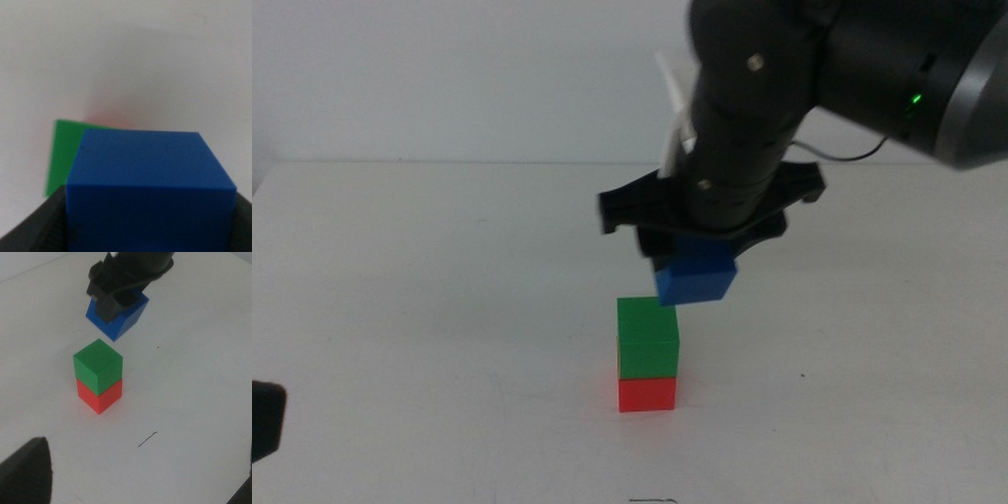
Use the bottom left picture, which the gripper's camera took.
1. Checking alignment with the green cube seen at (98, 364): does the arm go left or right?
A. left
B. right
A.
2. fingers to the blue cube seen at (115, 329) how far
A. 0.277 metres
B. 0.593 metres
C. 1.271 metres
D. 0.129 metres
A.
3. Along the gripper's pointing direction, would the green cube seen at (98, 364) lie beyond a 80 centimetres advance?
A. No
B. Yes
A.
